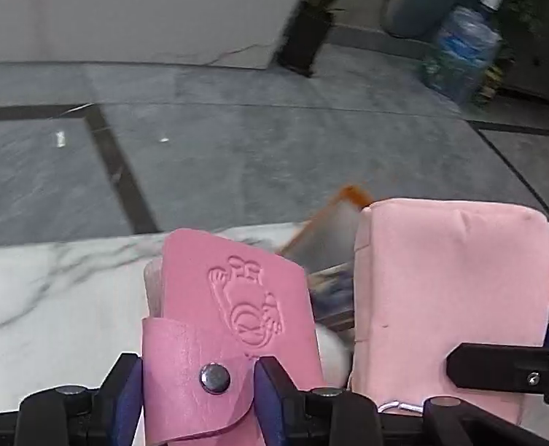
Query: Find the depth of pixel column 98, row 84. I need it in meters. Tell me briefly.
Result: Pixel column 98, row 84 sits 1.331 m from the camera.
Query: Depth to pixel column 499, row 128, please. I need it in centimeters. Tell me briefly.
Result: Relative to the camera, pixel column 499, row 128 sits at a depth of 234.0 cm.
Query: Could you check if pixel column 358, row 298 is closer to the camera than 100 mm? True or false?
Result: false
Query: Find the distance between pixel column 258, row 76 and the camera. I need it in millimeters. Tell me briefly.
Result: Seen from the camera, pixel column 258, row 76 lies at a depth of 1696 mm.
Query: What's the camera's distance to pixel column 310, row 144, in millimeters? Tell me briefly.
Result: The camera sees pixel column 310, row 144 at a depth of 1516 mm.
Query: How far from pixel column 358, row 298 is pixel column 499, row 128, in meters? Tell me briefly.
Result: Straight-line distance, pixel column 499, row 128 to pixel column 358, row 298: 2.387 m.
